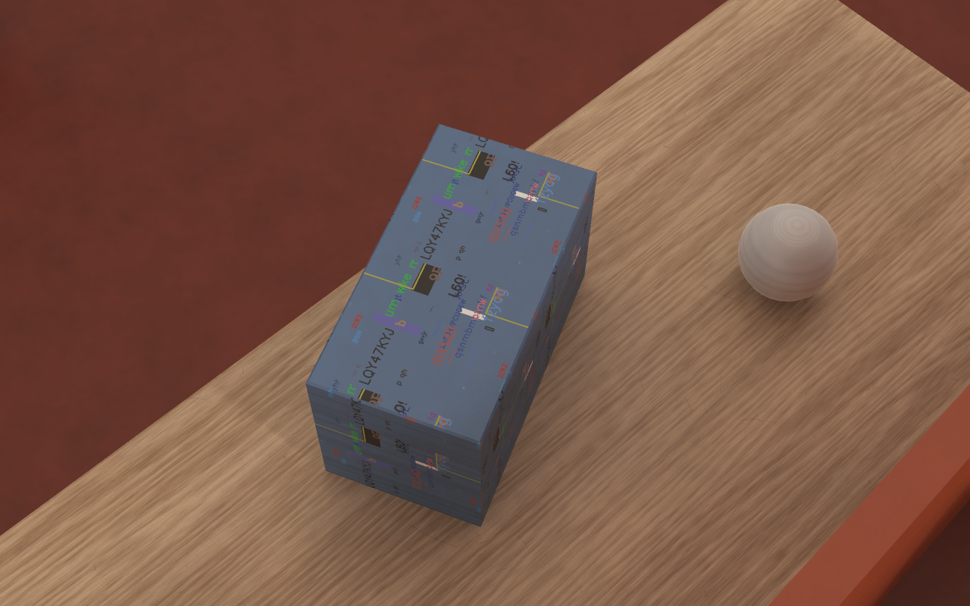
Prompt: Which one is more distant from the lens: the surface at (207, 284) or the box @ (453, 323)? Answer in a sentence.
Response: It would be the surface at (207, 284).

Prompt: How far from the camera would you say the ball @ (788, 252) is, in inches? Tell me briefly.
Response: Roughly 21.0 inches.

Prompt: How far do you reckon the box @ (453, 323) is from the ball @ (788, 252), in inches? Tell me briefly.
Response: Best guess: 5.7 inches.

